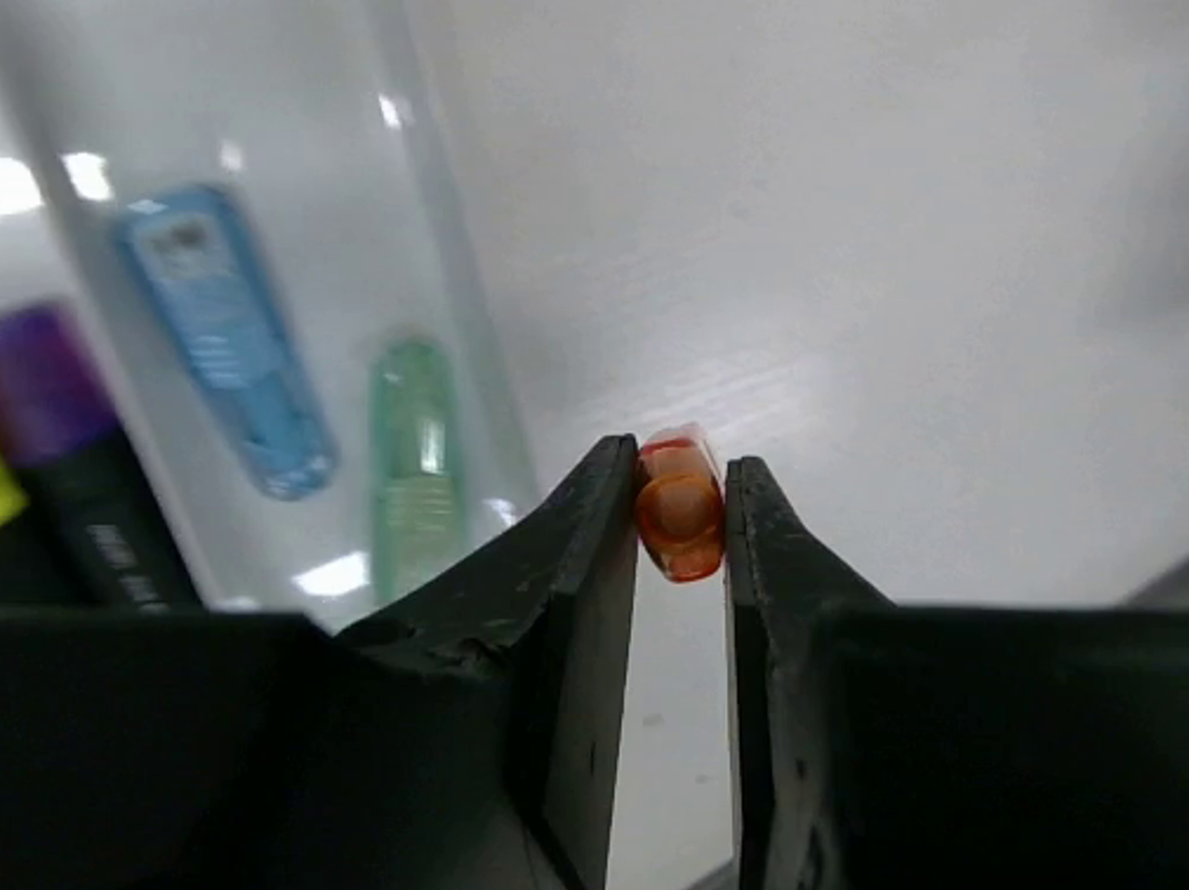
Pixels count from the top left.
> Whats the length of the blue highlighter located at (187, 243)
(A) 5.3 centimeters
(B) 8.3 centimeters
(B)
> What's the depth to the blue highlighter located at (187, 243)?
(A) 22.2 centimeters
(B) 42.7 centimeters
(A)
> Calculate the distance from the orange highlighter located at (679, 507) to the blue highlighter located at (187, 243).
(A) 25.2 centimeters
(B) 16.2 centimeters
(B)
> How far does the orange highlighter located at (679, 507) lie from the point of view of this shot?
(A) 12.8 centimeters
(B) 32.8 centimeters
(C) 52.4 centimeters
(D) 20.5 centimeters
(A)
